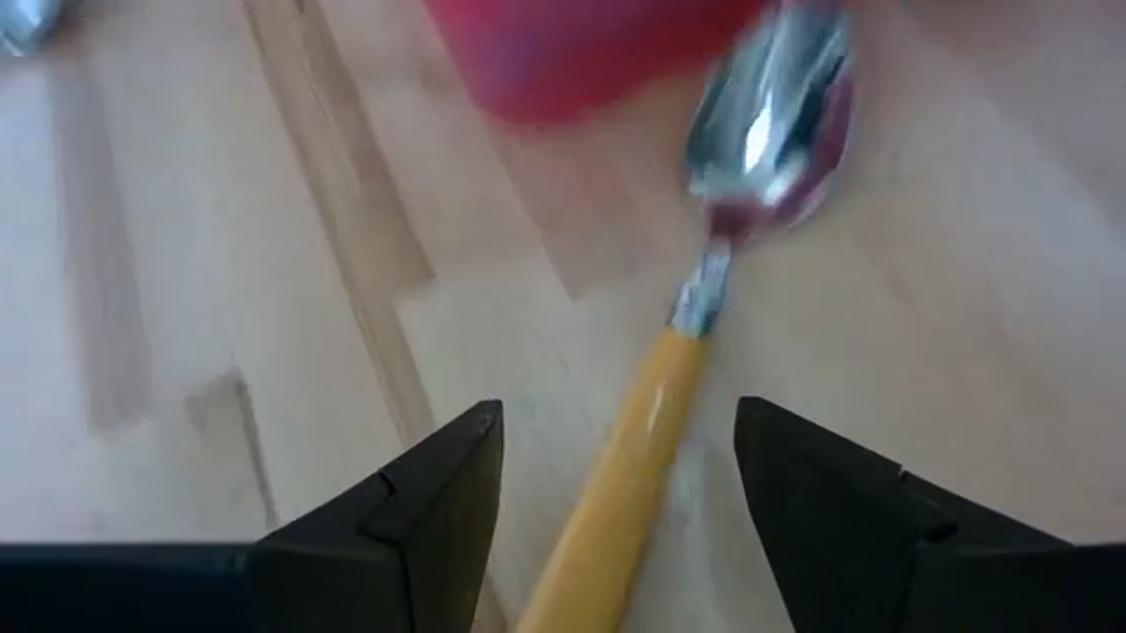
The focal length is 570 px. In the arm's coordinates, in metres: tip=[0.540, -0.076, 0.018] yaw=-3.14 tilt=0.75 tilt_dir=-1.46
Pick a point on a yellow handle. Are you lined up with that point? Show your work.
Yellow handle: at (581, 596)
Where the gripper would land if it went straight down: (622, 442)
Error right in the picture ≈ -0.009 m
Error up in the picture ≈ -0.032 m
Picture right, in the arm's axes = (cos(yaw), sin(yaw)) = (cos(-3.14), sin(-3.14)) = (-1.000, -0.002)
Picture up, in the arm's axes = (-sin(yaw), cos(yaw)) = (0.002, -1.000)
Move = error right × picture right + error up × picture up = -0.009 × (-1.000, -0.002) + (-0.032) × (0.002, -1.000) = (0.009, 0.032) m
New position = tip + move = (0.540, -0.076) + (0.009, 0.032) = (0.549, -0.044) m
Distance to move = √(0.009² + 0.032²) = 0.033 m
Lined up (within 0.02 m)? 0.033 ≥ 0.02, so no
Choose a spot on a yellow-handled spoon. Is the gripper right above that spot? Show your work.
Yellow-handled spoon: at (771, 123)
Where the gripper would land if it went straight down: (622, 442)
Error right in the picture ≈ 0.040 m
Error up in the picture ≈ 0.074 m
Picture right, in the arm's axes = (cos(yaw), sin(yaw)) = (cos(-3.14), sin(-3.14)) = (-1.000, -0.002)
Picture up, in the arm's axes = (-sin(yaw), cos(yaw)) = (0.002, -1.000)
Move = error right × picture right + error up × picture up = 0.040 × (-1.000, -0.002) + 0.074 × (0.002, -1.000) = (-0.040, -0.074) m
New position = tip + move = (0.540, -0.076) + (-0.040, -0.074) = (0.500, -0.150) m
Distance to move = √((-0.040)² + (-0.074)²) = 0.084 m
Lined up (within 0.02 m)? 0.084 ≥ 0.02, so no
